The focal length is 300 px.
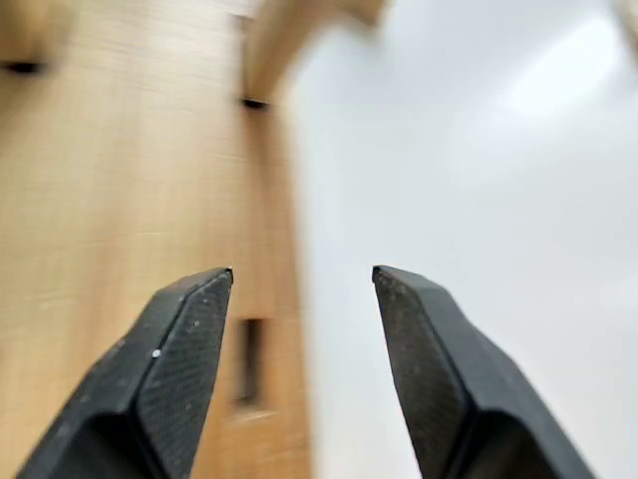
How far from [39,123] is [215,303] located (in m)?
0.106

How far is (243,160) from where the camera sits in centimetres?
14.6

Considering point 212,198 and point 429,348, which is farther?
point 212,198

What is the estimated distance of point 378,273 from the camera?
0.098 m

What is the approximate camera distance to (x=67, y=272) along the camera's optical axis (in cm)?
10.6

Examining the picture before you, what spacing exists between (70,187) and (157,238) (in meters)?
0.035

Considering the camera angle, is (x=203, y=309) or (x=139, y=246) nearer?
(x=203, y=309)

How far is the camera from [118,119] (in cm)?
12.6

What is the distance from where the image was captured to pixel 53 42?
12.7cm

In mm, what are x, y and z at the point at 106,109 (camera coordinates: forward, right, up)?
(125, -86, 61)

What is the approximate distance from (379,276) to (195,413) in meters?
0.063

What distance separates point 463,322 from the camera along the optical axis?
0.064m

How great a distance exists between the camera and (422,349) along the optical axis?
6.5cm

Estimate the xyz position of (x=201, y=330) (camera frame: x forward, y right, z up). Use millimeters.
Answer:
(75, -28, -18)

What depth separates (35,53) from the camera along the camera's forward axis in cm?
12.2

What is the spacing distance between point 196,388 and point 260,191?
0.098 m

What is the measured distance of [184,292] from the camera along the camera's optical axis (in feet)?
0.234

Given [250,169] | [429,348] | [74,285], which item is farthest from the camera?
[250,169]

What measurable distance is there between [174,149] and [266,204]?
0.150ft

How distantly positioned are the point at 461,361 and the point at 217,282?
2.48 inches

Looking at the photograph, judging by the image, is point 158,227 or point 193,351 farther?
point 158,227

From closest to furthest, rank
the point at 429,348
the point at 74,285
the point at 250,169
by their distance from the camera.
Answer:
the point at 429,348
the point at 74,285
the point at 250,169

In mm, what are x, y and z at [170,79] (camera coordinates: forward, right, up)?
(145, -68, 84)
